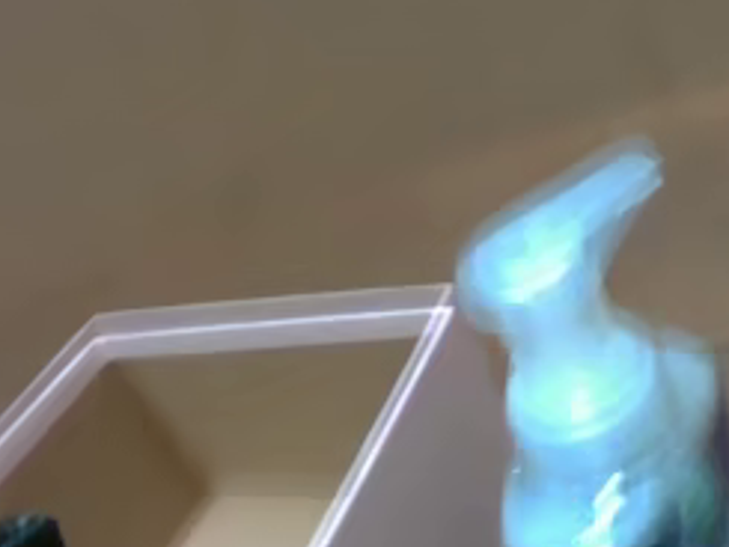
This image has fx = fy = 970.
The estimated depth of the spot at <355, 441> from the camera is 0.428 m.
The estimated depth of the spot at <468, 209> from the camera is 0.603 m.
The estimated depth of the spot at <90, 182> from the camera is 0.817 m.
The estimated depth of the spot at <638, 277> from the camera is 0.468 m.
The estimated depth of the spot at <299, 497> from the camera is 0.457 m.
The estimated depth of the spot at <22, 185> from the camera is 0.844 m.
